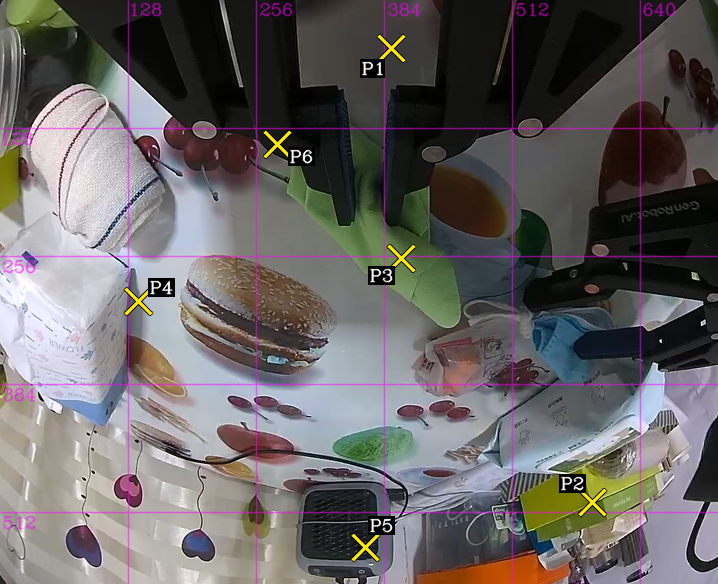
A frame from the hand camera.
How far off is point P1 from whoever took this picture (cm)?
Looks like 8.9 centimeters.

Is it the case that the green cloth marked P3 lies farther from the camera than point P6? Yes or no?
Yes

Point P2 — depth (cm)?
Approximately 24.7 centimeters.

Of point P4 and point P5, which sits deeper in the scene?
That would be point P5.

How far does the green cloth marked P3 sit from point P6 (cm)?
It's about 6.3 centimeters.

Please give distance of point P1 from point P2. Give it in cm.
Roughly 49.1 centimeters.

